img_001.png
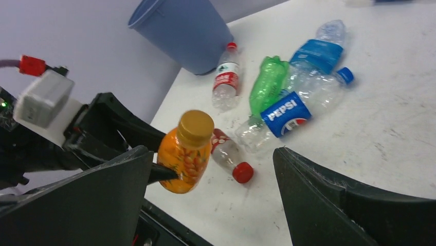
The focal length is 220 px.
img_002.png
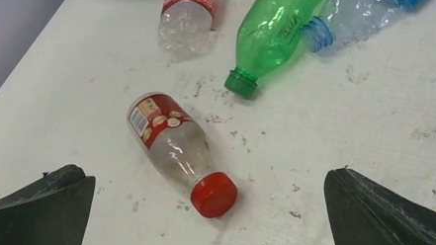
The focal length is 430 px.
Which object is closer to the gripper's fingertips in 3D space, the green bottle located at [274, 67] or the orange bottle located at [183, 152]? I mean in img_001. The orange bottle.
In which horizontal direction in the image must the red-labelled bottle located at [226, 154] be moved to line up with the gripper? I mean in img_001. Left.
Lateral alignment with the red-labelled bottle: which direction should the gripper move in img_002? Left.
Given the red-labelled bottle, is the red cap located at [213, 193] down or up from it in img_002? Down.
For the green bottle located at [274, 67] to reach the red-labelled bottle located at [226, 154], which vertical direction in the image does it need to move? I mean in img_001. Down.
